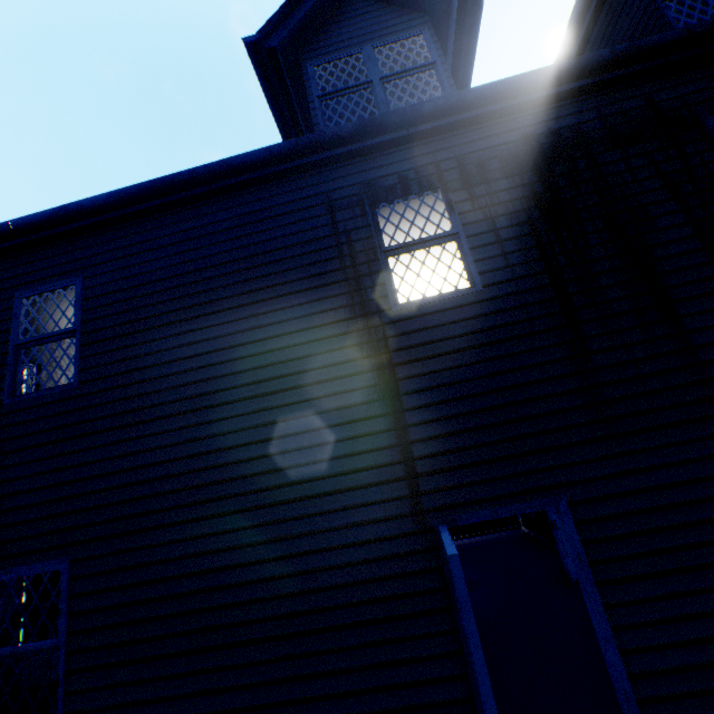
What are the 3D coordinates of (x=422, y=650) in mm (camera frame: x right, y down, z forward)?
(579, 2607, 3166)

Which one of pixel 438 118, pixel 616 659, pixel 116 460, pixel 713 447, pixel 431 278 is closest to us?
pixel 616 659

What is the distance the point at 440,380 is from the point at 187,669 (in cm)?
371

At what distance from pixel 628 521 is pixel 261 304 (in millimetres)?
4352

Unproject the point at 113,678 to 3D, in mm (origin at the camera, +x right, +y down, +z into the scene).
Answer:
(-2366, 3124, 3465)

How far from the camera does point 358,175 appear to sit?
4.70 metres

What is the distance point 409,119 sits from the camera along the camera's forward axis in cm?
436

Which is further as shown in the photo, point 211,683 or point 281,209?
point 281,209

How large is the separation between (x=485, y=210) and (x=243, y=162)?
3.07 meters

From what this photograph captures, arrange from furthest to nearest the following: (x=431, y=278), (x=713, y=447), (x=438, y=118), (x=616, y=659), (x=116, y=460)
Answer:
(x=431, y=278)
(x=438, y=118)
(x=116, y=460)
(x=713, y=447)
(x=616, y=659)

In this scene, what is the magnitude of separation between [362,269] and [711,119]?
439cm

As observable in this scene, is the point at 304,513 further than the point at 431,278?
No

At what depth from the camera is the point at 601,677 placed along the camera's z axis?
424cm

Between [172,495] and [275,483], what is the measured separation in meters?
1.16

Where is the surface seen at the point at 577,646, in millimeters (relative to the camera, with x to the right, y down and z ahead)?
(3050, 4007, 4941)

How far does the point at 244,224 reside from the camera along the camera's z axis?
15.6ft

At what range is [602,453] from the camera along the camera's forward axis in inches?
133

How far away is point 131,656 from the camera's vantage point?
350cm

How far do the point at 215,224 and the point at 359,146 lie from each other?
2164 mm

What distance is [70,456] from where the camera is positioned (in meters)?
4.18

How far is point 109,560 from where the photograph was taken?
378 cm

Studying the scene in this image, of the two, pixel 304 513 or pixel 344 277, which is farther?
pixel 344 277

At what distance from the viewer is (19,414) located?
4.44m
